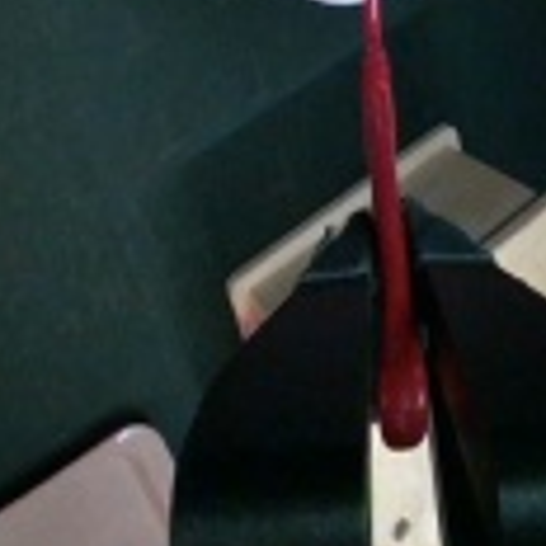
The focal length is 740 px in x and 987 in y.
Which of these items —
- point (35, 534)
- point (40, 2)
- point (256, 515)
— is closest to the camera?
point (256, 515)

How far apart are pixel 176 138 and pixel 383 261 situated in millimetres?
263

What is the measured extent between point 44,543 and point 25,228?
12.4cm

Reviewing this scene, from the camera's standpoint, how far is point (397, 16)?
0.401m

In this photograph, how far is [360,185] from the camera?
1.365ft

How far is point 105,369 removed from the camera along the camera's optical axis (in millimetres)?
389

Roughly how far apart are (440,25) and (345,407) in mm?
363

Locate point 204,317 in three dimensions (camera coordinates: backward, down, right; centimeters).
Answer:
(-40.3, 1.7, -3.5)

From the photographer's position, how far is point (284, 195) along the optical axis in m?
0.402

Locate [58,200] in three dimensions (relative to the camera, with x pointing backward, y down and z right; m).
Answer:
(-0.358, -0.027, -0.099)

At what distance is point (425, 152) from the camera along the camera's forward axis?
418mm

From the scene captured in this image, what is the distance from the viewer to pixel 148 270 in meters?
0.384

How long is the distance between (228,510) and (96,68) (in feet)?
0.976

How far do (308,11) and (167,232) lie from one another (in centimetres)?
11.2

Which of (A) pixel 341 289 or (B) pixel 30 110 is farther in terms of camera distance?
(B) pixel 30 110

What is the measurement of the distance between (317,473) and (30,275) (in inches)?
12.22

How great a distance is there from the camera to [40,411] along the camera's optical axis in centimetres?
38.2

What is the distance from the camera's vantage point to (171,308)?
0.394 metres

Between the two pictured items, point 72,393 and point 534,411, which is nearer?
point 534,411

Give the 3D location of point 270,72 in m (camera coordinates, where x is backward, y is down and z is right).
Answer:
(-0.381, -0.078, -0.001)

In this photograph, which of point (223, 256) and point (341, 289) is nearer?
point (341, 289)

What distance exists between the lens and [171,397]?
408 mm

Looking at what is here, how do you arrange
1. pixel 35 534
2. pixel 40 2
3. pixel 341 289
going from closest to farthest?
pixel 341 289
pixel 40 2
pixel 35 534
